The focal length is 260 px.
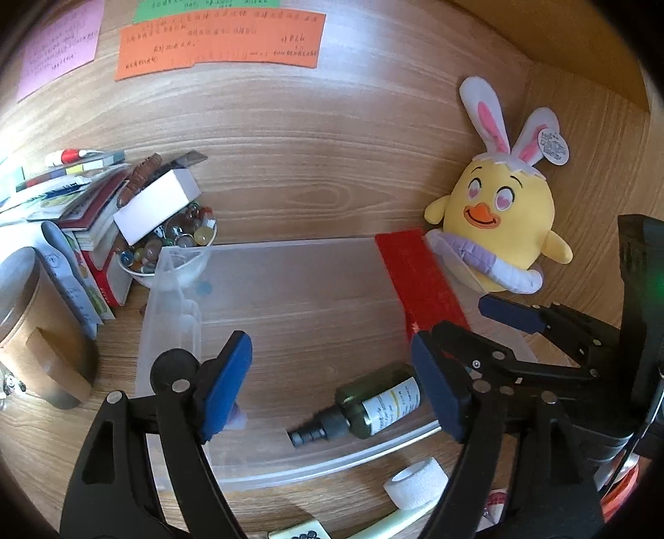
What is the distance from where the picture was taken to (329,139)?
253mm

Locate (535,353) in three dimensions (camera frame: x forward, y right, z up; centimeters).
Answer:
(23.5, 26.0, -10.9)

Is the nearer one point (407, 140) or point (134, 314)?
point (134, 314)

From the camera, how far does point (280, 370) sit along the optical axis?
0.191 metres

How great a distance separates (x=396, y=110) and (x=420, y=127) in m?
0.041

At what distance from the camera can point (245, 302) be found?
0.727 ft

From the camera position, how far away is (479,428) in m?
0.051

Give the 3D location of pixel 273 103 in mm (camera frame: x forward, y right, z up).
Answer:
(210, -58, 163)

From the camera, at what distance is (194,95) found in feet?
0.579

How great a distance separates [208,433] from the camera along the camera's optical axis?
62 mm

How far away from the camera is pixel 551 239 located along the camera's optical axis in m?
0.210

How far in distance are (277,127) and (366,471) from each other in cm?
31.3

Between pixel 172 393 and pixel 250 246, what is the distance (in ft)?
0.435

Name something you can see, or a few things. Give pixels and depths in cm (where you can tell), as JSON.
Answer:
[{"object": "brown canister", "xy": [33, 328]}, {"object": "red box", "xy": [419, 282]}, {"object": "yellow chick plush", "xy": [502, 224], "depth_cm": 23.1}, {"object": "dark green pump bottle", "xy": [374, 404]}, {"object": "white tape roll", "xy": [415, 477], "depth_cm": 10.9}, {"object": "clear plastic bin", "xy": [291, 290]}]

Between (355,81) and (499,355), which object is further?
(355,81)

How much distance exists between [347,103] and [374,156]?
7.4 centimetres

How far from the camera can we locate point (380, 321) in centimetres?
24.6

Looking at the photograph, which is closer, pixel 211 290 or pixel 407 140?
pixel 211 290
